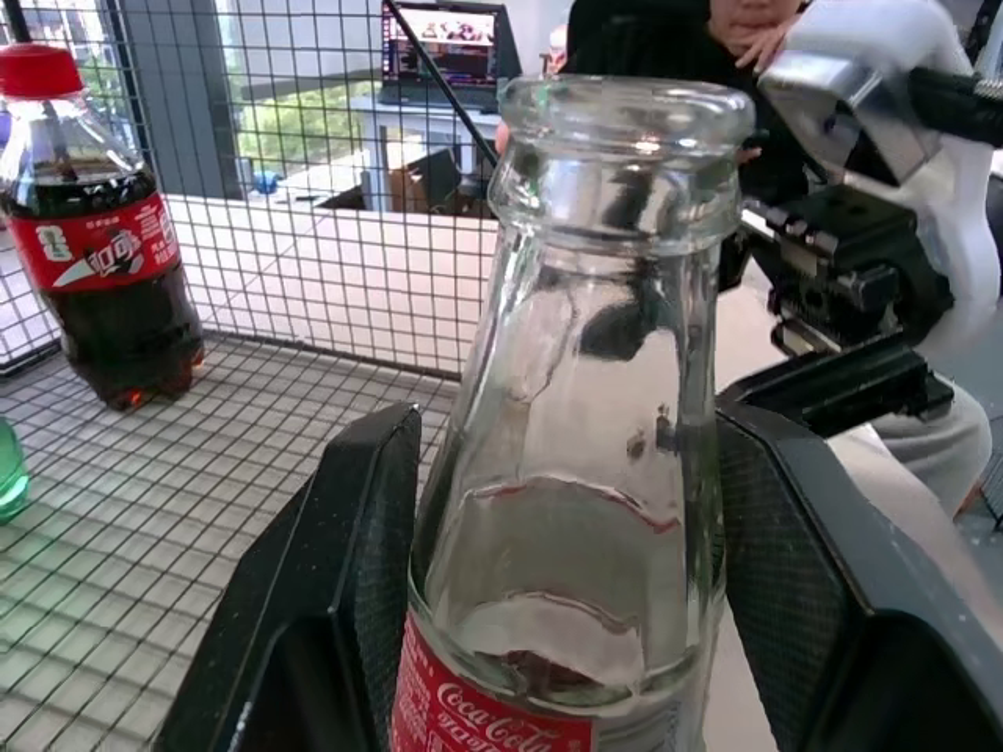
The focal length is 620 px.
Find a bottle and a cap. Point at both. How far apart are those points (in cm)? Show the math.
Bottle: at (88, 223), depth ~ 24.9 cm
Cap: at (36, 71), depth ~ 23.4 cm
Offset across the image ~ 5.5 cm
Depth offset = 24.9 - 23.4 = 1.5 cm
Distance = sqrt(offset across the image**2 + depth offset**2) = sqrt(5.5**2 + 1.5**2) = 5.7 cm
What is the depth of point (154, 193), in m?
0.272
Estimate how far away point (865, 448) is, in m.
0.296
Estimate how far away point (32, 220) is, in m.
0.242
